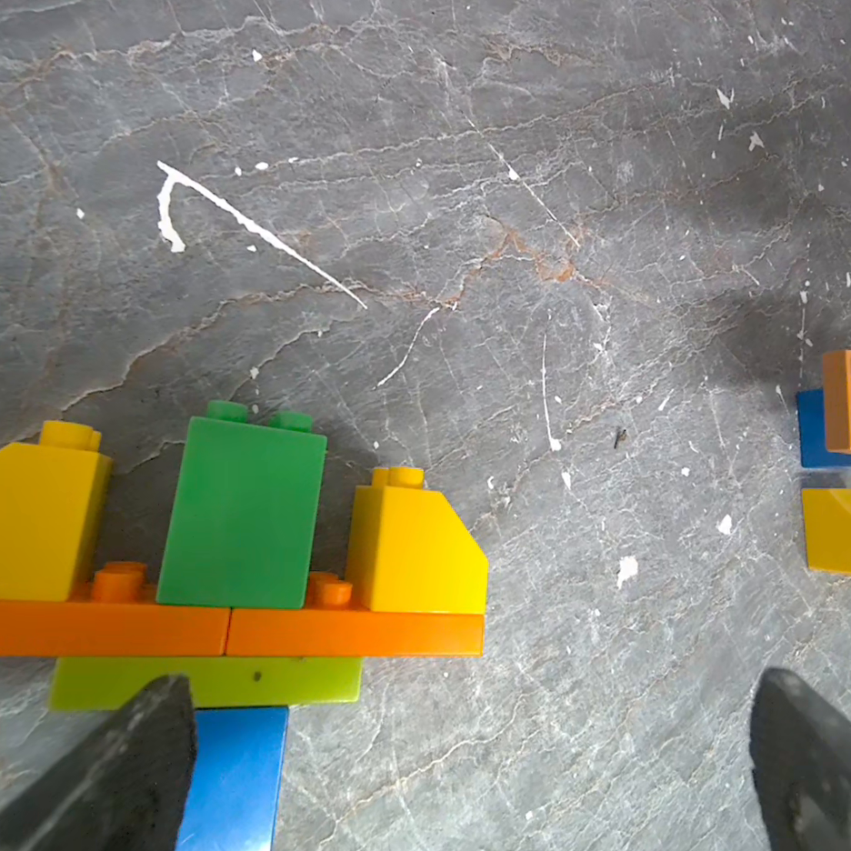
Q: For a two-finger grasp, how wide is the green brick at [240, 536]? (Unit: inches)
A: roughly 1.2 in
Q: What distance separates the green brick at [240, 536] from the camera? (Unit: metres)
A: roughly 0.137 m
